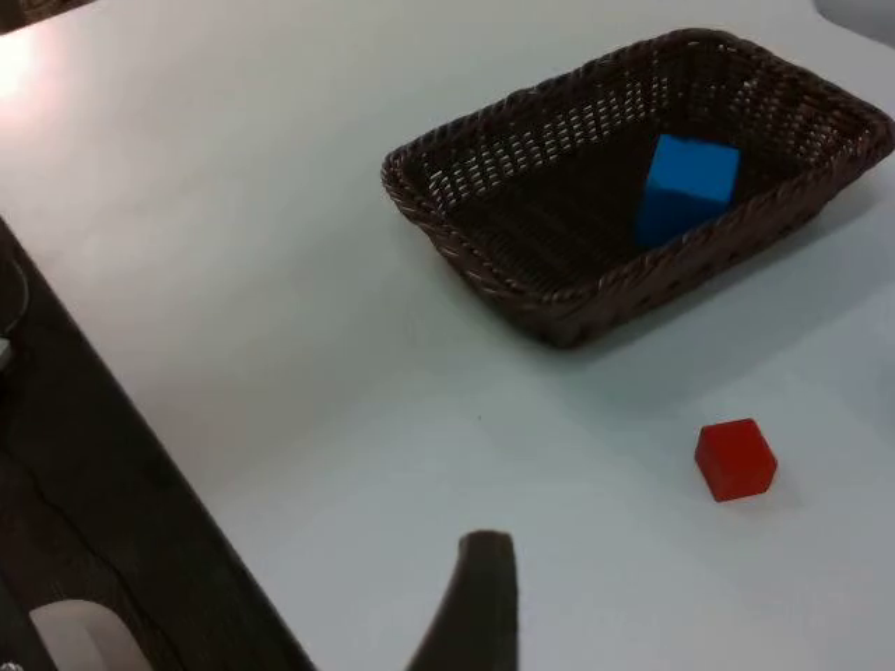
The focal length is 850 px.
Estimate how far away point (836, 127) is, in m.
0.56
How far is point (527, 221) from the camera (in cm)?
58.5
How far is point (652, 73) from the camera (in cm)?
62.9
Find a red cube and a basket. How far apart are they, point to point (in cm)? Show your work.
Red cube: at (734, 457), depth ≈ 43.2 cm
Basket: at (462, 252), depth ≈ 49.4 cm
Difference across the image ≈ 17.6 cm
Depth difference = 49.4 - 43.2 = 6.2 cm
Total distance = sqrt(difference across the image^2 + depth difference^2) = sqrt(17.6^2 + 6.2^2) = 18.7 cm
